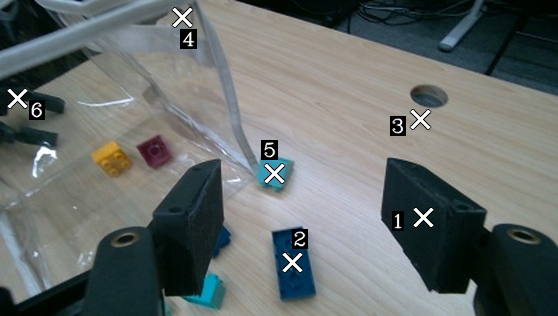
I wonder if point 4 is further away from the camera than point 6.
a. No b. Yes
a
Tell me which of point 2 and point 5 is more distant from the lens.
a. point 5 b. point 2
a
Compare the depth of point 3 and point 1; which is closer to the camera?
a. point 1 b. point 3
a
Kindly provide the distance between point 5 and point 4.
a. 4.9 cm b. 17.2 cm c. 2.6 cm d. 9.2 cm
b
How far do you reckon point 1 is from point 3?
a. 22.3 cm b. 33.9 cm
b
